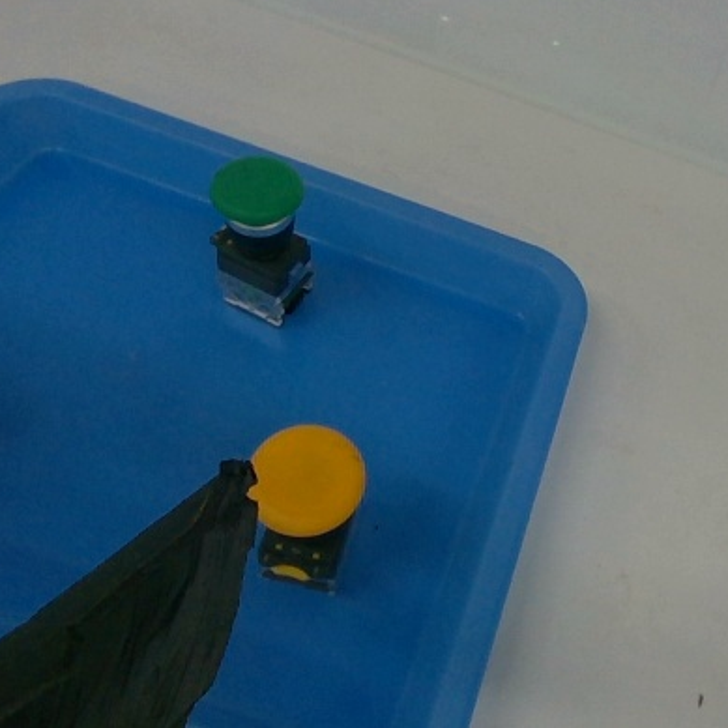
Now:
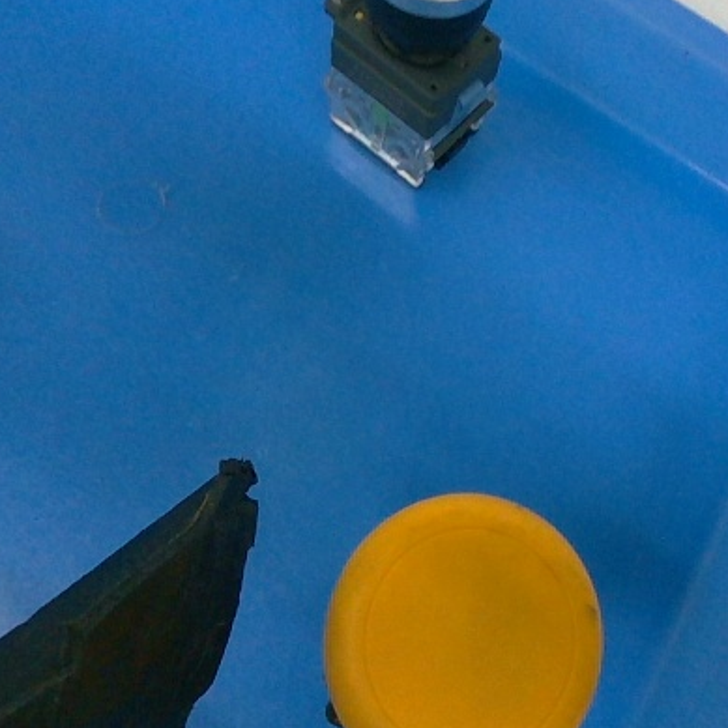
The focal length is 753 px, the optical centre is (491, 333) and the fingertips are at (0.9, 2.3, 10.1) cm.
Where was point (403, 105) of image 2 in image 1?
[261, 283]
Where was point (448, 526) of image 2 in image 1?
[290, 436]
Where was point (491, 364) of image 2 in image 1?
[339, 413]
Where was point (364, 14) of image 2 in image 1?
[231, 240]
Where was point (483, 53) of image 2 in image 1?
[298, 248]
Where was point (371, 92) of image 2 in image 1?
[243, 279]
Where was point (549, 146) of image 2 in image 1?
[356, 290]
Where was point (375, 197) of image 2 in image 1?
[256, 336]
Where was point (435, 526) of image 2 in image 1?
[285, 437]
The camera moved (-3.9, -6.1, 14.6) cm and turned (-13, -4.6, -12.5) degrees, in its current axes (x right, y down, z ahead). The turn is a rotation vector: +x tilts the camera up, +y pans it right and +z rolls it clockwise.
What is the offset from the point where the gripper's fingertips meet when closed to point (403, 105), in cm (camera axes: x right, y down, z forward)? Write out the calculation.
Same point in image 1: (261, 283)
Lens distortion: small
Corrected for the turn = (261, 283) rotated by (13, 4.6, 12.5) degrees = (351, 65)
Shift in x = 351 - 403 = -52 px
Pixels from centre = 351 - 491 = -140 px
Depth = (focal length × move right - pixels from centre × move ahead) / shift = (753 × (-3.9) - (-140) × 14.6) / (-52) = (-2936.7 - (-2044)) / (-52) = -892.7 / (-52) = 17.2 cm
Right of the camera = (x - centre x) × depth / focal length = (403 - 491) × 17.2 / 753 = -2.0 cm
Down from the camera = (y - centre y) × depth / focal length = (105 - 333) × 17.2 / 753 = -5.2 cm
From the fingertips = (right, down, depth) - fingertips = (-2.0, -5.2, 17.2) - (0.9, 2.3, 10.1) = (-2.9, -7.5, 7.1) cm
Between the fingers? no
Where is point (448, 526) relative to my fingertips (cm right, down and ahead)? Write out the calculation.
Same point in image 1: (290, 436)
Lens distortion: small
Corrected for the turn = (290, 436) rotated by (13, 4.6, 12.5) degrees = (354, 227)
Shift in y = 227 - 526 = -299 px
Pixels from centre = 227 - 333 = -106 px
Depth = (focal length × move down - pixels from centre × move ahead) / shift = (753 × (-6.1) - (-106) × 14.6) / (-299) = (-4593.3 - (-1547.6)) / (-299) = -3045.7 / (-299) = 10.2 cm
Right of the camera = (x - centre x) × depth / focal length = (448 - 491) × 10.2 / 753 = -0.6 cm
Down from the camera = (y - centre y) × depth / focal length = (526 - 333) × 10.2 / 753 = 2.6 cm
From the fingertips = (right, down, depth) - fingertips = (-0.6, 2.6, 10.2) - (0.9, 2.3, 10.1) = (-1.5, 0.3, 0.1) cm
Between the fingers? yes
